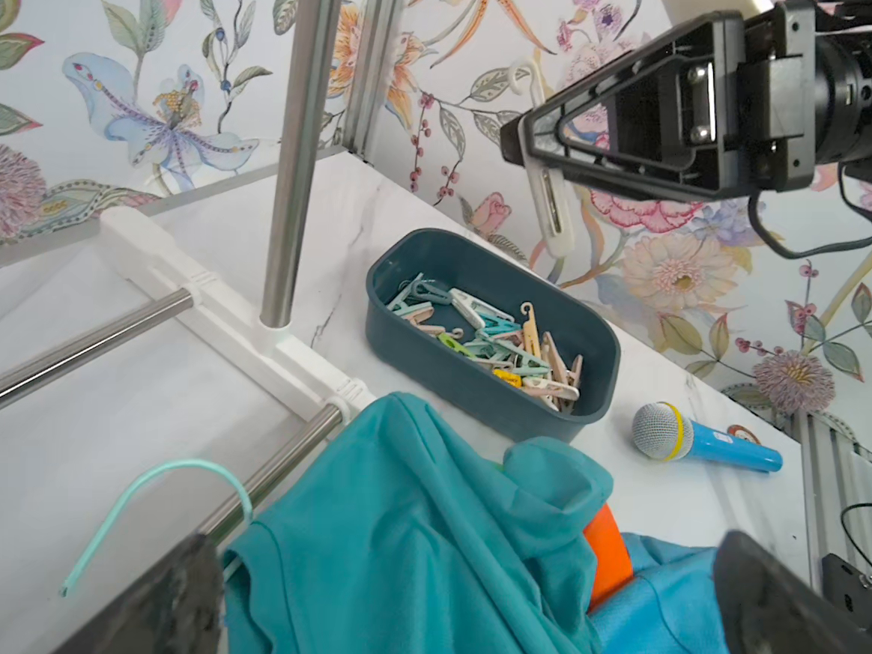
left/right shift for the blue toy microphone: Right 7.3 inches.
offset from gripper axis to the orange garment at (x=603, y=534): Right 3.0 inches, down 6.3 inches.
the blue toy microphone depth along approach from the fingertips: 11.6 inches.
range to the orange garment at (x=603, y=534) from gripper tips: 8.6 inches.
